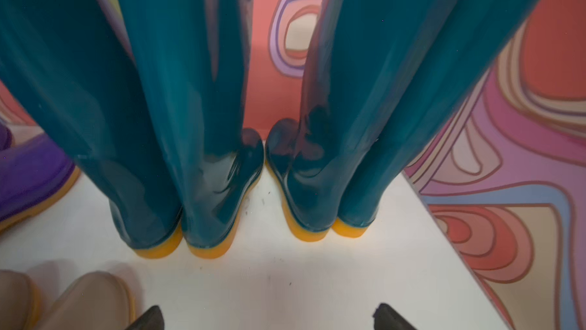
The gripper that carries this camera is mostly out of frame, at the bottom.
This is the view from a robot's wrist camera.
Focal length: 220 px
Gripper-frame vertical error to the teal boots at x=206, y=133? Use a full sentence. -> The gripper's vertical error to the teal boots at x=206, y=133, expressed in its own frame, is 2.2 inches up.
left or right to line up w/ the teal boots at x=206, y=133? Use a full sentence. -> With respect to the fingers, the teal boots at x=206, y=133 are located on the left.
